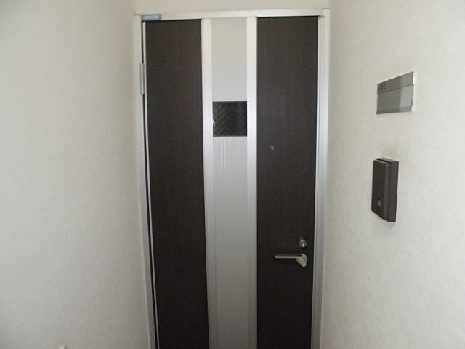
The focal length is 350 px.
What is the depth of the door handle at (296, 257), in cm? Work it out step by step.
Edge pixels: (275, 254), (307, 264)
True size ≈ 15.7 cm
Apparent size = √((307 − 275)² + (264 − 254)²) = 34 px
Depth = focal length × true size / apparent size = 350 × 15.7 / 34 = 161.6 cm
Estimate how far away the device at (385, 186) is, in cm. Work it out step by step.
Edge pixels: (386, 158), (383, 220)
True size ≈ 15.4 cm
Apparent size = √((386 − 383)² + (220 − 158)²) = 62 px
Depth = focal length × true size / apparent size = 350 × 15.4 / 62 = 86.9 cm
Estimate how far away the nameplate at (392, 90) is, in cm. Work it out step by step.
Edge pixels: (403, 74), (403, 112)
True size ≈ 9.3 cm
Apparent size = 112 − 74 = 38 px
Depth = focal length × true size / apparent size = 350 × 9.3 / 38 = 85.7 cm
